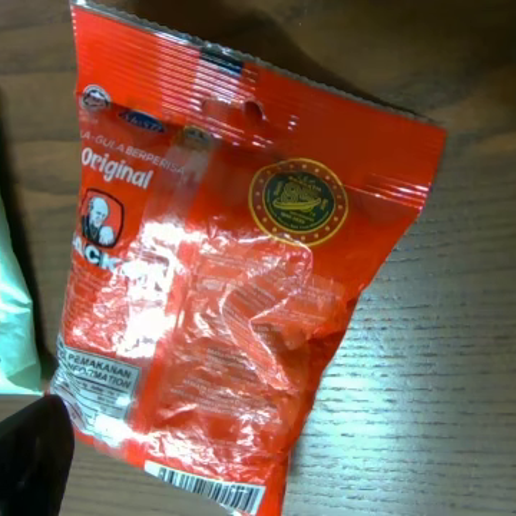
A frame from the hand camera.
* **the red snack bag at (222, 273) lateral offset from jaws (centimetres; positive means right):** -2.2
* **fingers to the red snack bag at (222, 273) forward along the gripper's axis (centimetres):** 5.3
